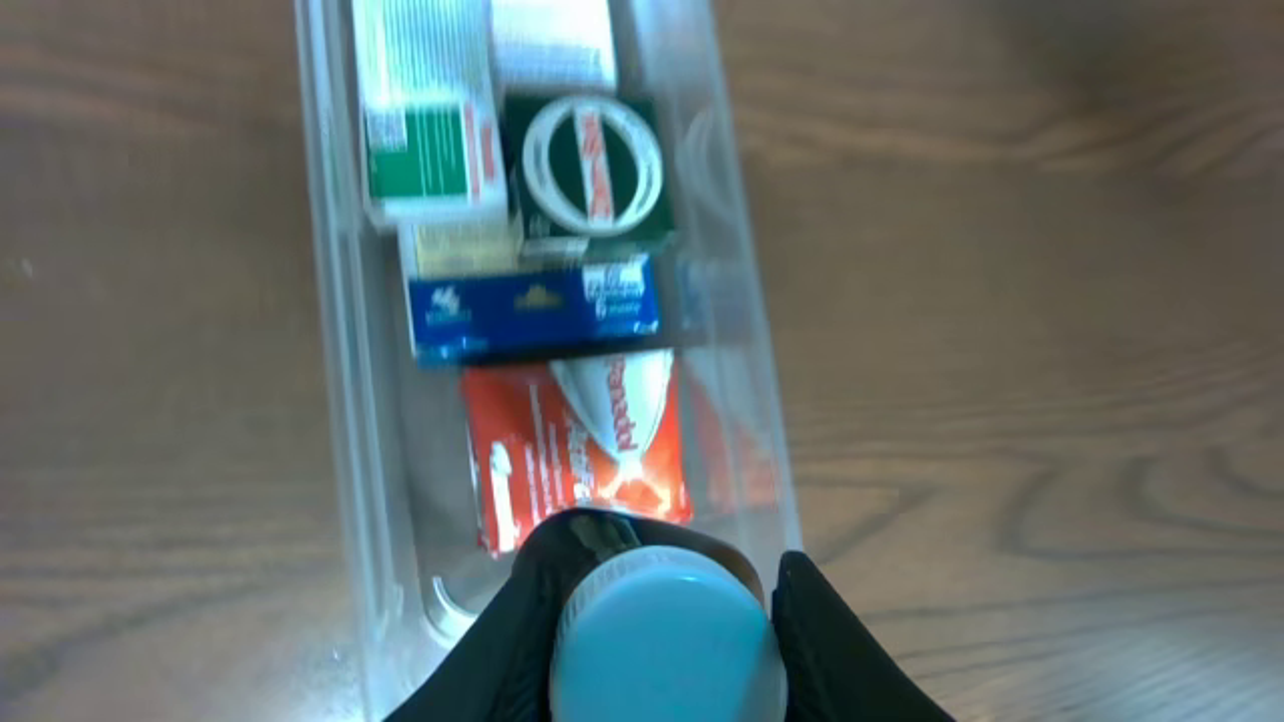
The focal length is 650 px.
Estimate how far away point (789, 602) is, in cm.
7.5
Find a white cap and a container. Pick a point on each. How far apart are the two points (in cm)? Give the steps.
White cap: pixel (667, 654), depth ≈ 7.5 cm
Container: pixel (426, 574), depth ≈ 26.7 cm
Difference across the image ≈ 10.7 cm
Depth difference = 26.7 − 7.5 = 19.2 cm
Straight-line distance = √(difference across the image² + depth difference²) = √(10.7² + 19.2²) = 22.0 cm
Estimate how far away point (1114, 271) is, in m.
0.398
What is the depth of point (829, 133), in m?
0.356
